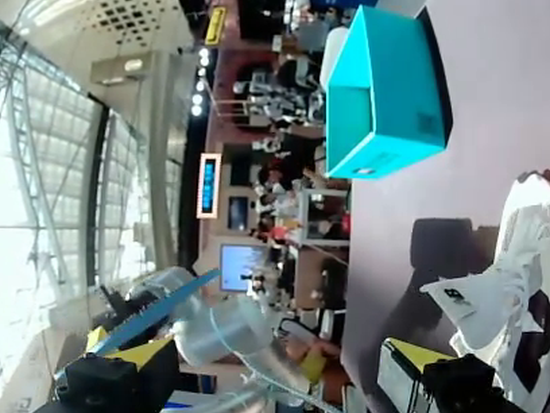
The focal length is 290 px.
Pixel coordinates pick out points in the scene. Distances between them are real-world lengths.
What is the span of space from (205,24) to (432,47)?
6.809 m

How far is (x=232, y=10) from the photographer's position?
213.72 inches

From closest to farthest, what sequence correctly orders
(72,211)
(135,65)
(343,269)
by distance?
1. (343,269)
2. (72,211)
3. (135,65)

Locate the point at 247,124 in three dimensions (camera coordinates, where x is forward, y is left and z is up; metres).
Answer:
(7.166, 0.714, 2.128)

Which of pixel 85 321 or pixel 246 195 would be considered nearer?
pixel 85 321

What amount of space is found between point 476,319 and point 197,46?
23.870 feet

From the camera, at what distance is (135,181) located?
601.6cm

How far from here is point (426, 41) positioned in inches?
17.53

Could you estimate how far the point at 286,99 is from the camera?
15.672 ft

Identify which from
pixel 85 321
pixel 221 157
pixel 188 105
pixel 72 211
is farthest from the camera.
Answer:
pixel 221 157

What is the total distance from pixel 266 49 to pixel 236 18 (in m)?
1.078

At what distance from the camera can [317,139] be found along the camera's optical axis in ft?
10.766

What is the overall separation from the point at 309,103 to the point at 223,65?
2.771 metres

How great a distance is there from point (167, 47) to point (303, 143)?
4800 millimetres

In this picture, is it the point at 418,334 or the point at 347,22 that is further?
the point at 347,22

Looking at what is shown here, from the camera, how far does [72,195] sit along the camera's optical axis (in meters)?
4.764

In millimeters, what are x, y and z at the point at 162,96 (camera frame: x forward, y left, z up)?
(5996, 2627, 2647)

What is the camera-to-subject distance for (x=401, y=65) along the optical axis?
43.4cm

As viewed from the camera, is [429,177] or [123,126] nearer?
[429,177]

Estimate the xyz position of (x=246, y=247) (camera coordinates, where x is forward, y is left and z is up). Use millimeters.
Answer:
(6972, 720, -1012)

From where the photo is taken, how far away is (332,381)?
2294 millimetres

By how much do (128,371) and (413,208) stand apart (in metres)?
0.591

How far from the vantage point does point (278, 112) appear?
518.0cm
